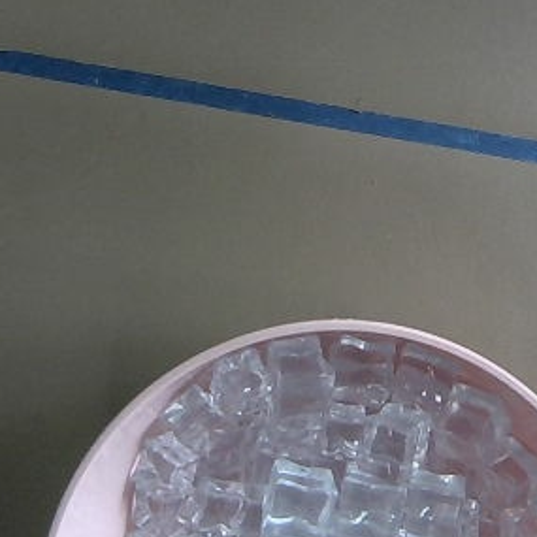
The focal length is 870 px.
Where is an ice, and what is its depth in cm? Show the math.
Pixel: (364, 362)
Endpoints: (332, 368), (392, 377)
Size in the image = √((392 − 332)² + (377 − 368)²) = 61 px
Real size ≈ 2.4 cm
Distance = focal length × real size ÷ size in the image = 870 × 2.4 ÷ 61 = 34.2 cm
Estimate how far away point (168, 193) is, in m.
0.391
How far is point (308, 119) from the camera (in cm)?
39.1
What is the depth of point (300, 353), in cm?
34.2
